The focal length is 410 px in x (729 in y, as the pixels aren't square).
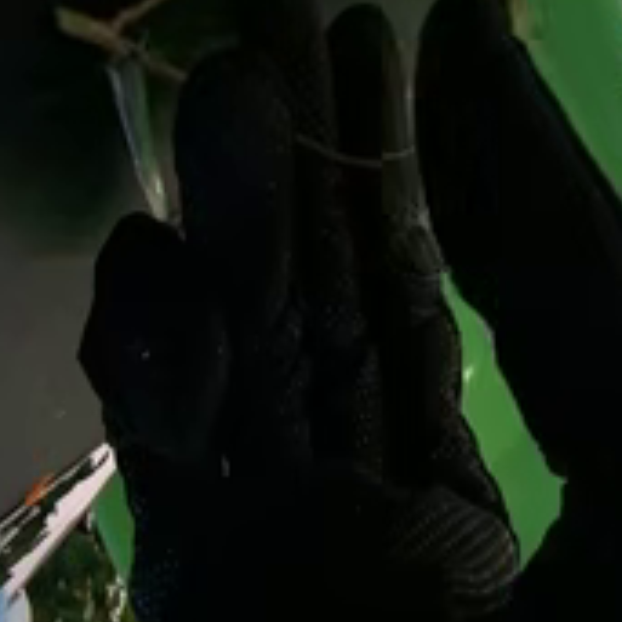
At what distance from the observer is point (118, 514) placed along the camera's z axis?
1516 mm

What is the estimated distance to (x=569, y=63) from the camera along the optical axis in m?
1.166

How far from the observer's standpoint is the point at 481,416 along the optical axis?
1.294m

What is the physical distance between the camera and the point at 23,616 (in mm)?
2782

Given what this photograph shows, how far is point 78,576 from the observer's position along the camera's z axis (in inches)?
121.75

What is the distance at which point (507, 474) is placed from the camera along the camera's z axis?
1298 millimetres

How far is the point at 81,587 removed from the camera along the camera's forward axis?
10.193 ft
